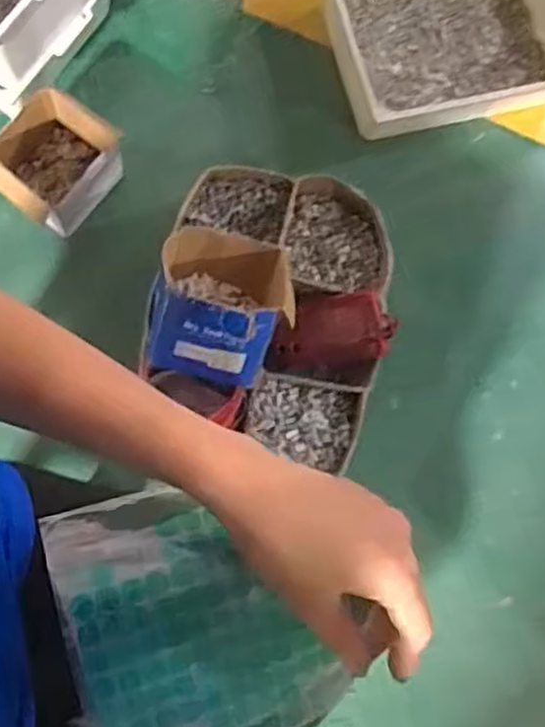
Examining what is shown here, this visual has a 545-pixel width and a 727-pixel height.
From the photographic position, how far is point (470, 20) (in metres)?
1.121

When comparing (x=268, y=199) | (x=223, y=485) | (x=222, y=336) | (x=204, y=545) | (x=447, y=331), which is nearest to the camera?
(x=223, y=485)

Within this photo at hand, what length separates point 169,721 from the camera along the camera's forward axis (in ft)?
1.223

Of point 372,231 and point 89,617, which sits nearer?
point 89,617

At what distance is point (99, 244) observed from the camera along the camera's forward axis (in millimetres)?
998

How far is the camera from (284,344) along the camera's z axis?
96.6 cm

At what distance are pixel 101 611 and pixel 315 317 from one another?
0.602 m

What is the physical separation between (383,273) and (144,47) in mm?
509

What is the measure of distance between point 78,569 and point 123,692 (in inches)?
2.39

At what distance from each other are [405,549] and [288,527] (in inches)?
2.22

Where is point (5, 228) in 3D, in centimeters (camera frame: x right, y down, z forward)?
(-38.4, -19.4, 97.8)

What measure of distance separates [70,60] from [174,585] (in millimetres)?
850

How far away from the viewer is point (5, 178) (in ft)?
2.863

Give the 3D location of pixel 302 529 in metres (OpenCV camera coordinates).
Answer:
(0.010, 0.075, 0.356)

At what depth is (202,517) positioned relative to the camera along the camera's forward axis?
396mm

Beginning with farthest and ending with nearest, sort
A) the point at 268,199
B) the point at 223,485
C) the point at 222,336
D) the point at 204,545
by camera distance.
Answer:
the point at 268,199 → the point at 222,336 → the point at 204,545 → the point at 223,485

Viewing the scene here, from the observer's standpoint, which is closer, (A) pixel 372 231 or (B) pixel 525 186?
(A) pixel 372 231

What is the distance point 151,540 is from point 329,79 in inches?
34.03

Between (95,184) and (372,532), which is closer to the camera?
(372,532)

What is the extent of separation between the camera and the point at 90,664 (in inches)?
14.01

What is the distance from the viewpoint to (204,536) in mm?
393

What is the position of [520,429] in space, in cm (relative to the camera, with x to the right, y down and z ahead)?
(31.1, 7.9, 104.9)

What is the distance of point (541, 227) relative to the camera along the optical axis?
1103 mm
